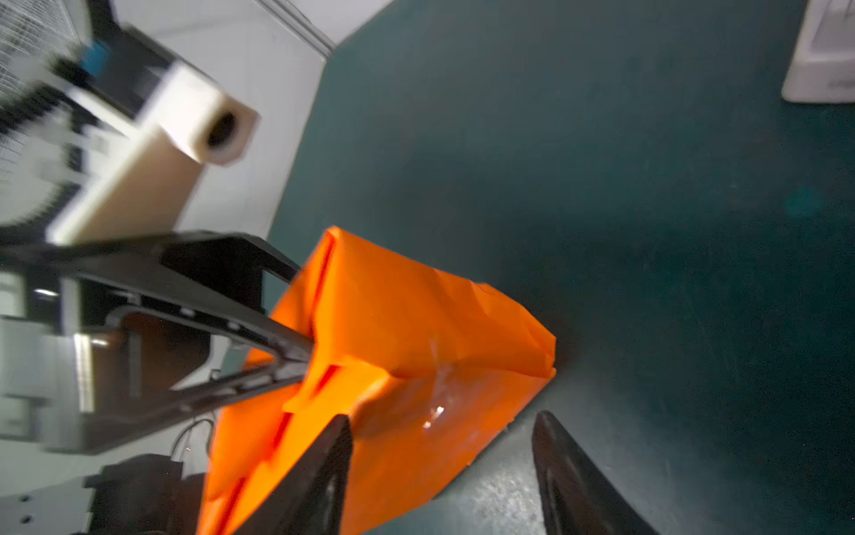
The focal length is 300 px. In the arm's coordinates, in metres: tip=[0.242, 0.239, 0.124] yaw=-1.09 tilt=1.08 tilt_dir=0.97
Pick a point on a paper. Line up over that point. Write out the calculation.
Paper: pixel (417, 324)
Spot straight below the gripper: (565, 422)
Gap right in the image ≈ -0.009 m
Gap up in the image ≈ 0.034 m
Image right, in the arm's axes = (cos(yaw), sin(yaw)) = (cos(-1.09), sin(-1.09)) = (0.462, -0.887)
Image up, in the arm's axes = (-sin(yaw), cos(yaw)) = (0.887, 0.462)
Move = gap right × image right + gap up × image up = -0.009 × (0.462, -0.887) + 0.034 × (0.887, 0.462) = (0.026, 0.024) m
New position = tip + move = (0.242, 0.239) + (0.026, 0.024) = (0.268, 0.263) m
Distance to move = √(0.026² + 0.024²) = 0.035 m
Lined up to begin with (within 0.02 m)? 0.035 ≥ 0.02, so no
